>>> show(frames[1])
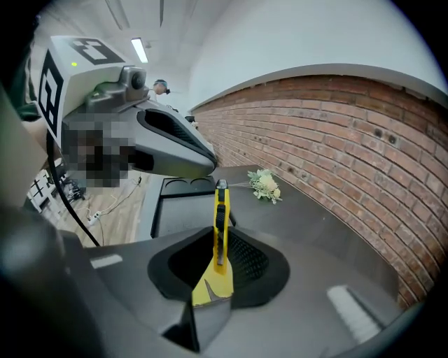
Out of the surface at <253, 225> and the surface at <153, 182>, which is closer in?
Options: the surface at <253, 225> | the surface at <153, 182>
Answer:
the surface at <253, 225>
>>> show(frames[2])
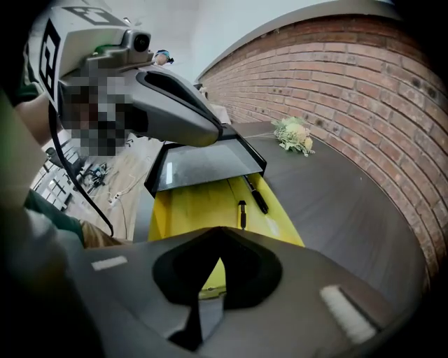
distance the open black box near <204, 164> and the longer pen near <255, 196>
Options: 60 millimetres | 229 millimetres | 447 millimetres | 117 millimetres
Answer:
117 millimetres
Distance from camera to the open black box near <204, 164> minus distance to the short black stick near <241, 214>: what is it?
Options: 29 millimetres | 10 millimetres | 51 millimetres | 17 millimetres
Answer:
29 millimetres
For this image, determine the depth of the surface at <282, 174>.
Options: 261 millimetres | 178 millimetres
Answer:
261 millimetres
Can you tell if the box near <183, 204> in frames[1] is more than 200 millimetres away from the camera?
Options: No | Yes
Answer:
Yes
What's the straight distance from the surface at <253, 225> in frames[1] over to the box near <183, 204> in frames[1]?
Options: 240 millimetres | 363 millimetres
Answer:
240 millimetres
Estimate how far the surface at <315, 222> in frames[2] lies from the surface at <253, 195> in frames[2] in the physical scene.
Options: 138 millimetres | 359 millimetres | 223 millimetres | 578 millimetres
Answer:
138 millimetres
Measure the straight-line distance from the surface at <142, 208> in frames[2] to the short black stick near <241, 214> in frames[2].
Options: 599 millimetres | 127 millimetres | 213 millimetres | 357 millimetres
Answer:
213 millimetres
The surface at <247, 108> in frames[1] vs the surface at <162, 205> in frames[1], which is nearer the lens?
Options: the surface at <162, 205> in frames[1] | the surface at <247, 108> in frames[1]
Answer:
the surface at <162, 205> in frames[1]
